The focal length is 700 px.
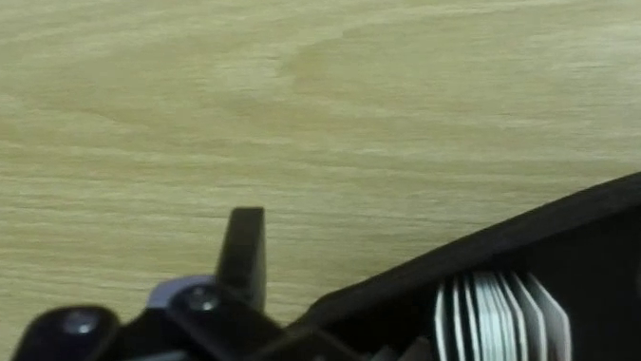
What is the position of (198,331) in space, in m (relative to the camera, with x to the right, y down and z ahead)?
(-0.019, 0.023, 0.109)

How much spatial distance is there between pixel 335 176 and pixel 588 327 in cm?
11.5

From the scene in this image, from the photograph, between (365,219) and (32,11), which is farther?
(32,11)

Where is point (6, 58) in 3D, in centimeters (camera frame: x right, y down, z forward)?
(-14.8, -5.8, 32.8)

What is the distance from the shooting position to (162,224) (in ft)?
1.022

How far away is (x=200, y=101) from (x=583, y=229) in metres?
0.168

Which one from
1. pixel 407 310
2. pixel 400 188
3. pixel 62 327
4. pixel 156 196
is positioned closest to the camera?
pixel 62 327

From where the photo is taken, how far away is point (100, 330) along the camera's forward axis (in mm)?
107

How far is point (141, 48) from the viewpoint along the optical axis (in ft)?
1.027

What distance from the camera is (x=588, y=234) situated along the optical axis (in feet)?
0.876

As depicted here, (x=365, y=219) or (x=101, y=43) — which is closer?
(x=365, y=219)

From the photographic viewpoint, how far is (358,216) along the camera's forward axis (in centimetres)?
29.2

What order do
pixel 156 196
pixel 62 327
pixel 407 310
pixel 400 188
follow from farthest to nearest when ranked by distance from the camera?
pixel 156 196 > pixel 400 188 > pixel 407 310 > pixel 62 327

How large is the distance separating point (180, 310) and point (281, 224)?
18.6 centimetres

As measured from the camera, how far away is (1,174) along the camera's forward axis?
0.329 metres

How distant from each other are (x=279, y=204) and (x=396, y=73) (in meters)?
0.074

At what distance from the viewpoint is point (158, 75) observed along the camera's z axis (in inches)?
12.25

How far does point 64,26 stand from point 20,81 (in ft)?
0.110

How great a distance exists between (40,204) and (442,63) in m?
0.193

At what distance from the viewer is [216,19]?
305 mm

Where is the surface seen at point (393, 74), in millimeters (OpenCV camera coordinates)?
(30, -44, 288)

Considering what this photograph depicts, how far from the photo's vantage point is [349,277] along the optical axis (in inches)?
11.55
